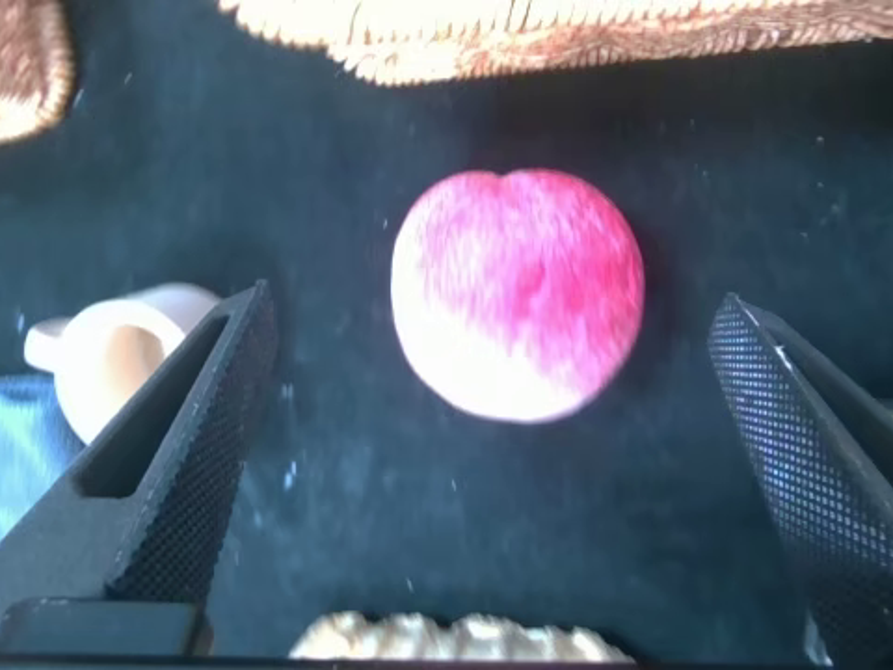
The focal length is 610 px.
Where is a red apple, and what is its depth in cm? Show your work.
Location: (516, 272)
Edge pixels: (391, 295), (642, 295)
Size in pixels = 642 - 391 = 251 px
Actual size ≈ 5.9 cm
Depth = focal length · actual size / size in pixels = 610 · 5.9 / 251 = 14.3 cm
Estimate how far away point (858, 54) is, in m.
0.16
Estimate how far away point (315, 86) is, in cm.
18.7
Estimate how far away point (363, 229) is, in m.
0.20
